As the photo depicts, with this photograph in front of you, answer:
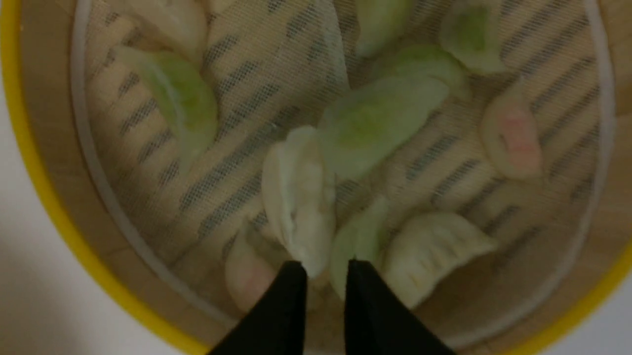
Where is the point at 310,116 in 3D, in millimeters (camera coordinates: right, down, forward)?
(-3, -27, 179)

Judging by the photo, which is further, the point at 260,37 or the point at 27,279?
the point at 27,279

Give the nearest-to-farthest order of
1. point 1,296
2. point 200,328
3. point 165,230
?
point 200,328 → point 165,230 → point 1,296

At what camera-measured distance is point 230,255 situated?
166 millimetres

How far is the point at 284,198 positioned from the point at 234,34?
7.0 cm

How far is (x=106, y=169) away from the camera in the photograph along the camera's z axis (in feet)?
0.533

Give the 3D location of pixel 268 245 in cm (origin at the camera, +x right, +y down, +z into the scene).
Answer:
(-1.9, 2.4, 17.0)

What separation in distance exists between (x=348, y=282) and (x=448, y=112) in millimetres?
102

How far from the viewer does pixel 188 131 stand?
0.172 metres

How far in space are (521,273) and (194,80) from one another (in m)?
0.145

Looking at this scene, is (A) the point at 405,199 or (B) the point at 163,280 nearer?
(B) the point at 163,280

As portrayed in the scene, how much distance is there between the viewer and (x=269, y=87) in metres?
0.178

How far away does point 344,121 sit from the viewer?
0.560 feet

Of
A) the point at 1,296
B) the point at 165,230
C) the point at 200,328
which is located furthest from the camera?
the point at 1,296

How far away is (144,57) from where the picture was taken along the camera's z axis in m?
0.168

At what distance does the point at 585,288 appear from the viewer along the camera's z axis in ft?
0.529

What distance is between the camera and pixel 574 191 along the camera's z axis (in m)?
0.179

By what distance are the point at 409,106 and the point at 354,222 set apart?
50 millimetres

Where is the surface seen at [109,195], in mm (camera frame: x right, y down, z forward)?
(-74, 5, 159)

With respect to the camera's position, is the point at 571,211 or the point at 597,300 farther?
the point at 571,211

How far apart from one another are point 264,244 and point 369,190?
0.046 m

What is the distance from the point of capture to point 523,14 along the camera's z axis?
18.8cm

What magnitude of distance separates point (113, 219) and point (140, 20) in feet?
0.257
